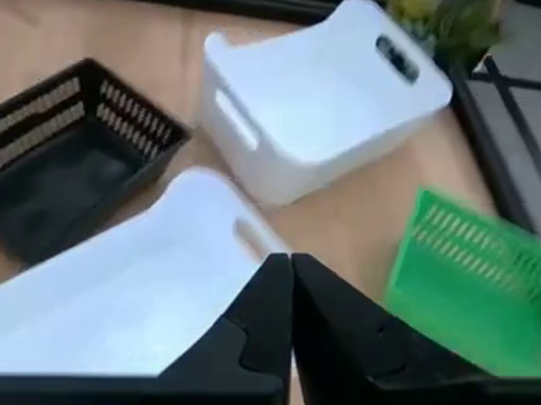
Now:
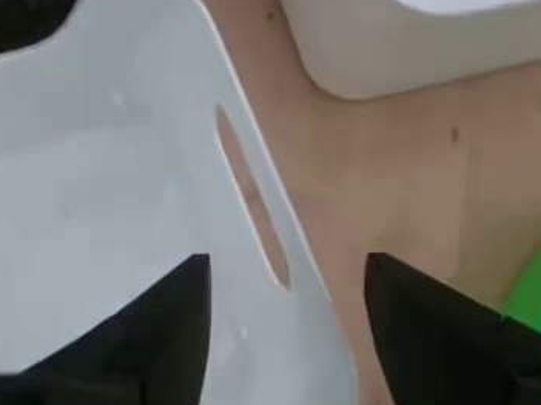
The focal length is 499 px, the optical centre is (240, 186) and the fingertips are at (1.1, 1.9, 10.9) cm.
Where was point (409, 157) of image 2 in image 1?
[317, 229]
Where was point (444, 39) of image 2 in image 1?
[322, 169]
